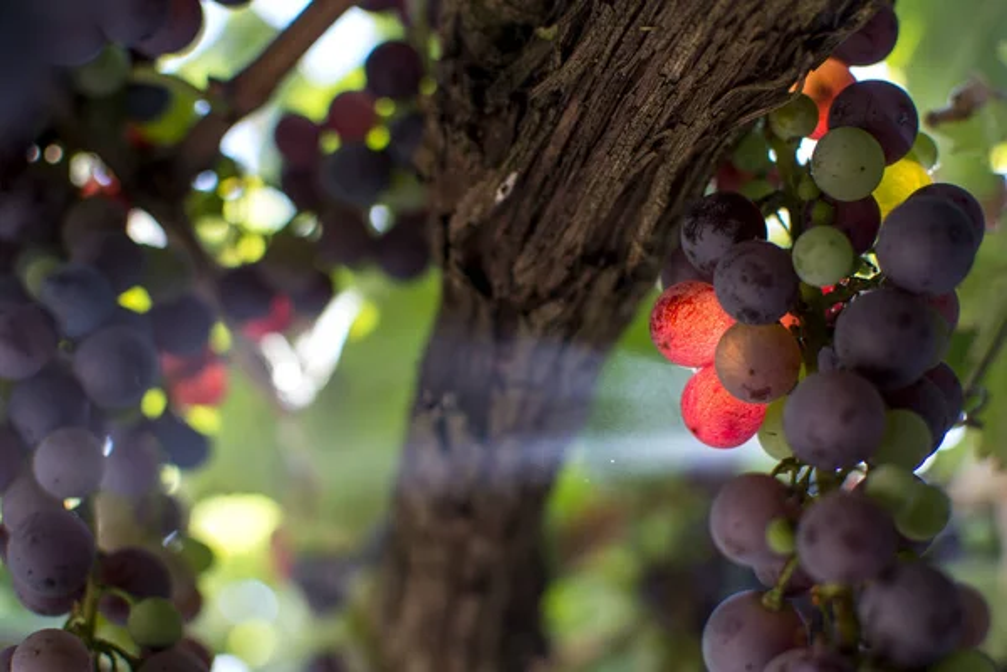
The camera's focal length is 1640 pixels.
- how wide would u say the unripe green grape @ (848, 163) is
Roughly is fine.
- 1cm
- Is the dark purple grape @ (886, 336) nearer the camera than the grape cluster @ (365, 168), or is it the reverse?
1) the dark purple grape
2) the grape cluster
- 1
- What's the depth of the unripe green grape @ (848, 163) in this frame?
1) 39cm
2) 63cm
3) 15cm
4) 24cm
- 4
